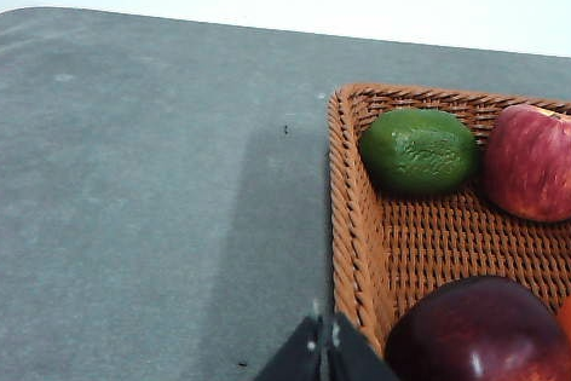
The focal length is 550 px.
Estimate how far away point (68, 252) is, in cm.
31.2
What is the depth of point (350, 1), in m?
0.687
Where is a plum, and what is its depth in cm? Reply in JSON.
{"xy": [477, 350], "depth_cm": 19.3}
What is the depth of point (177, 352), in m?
0.261
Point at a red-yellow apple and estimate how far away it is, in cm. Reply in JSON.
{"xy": [544, 162], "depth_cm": 32.5}
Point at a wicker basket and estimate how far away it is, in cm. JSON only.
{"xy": [353, 229], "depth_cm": 24.5}
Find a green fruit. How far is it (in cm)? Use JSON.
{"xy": [417, 150], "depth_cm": 34.3}
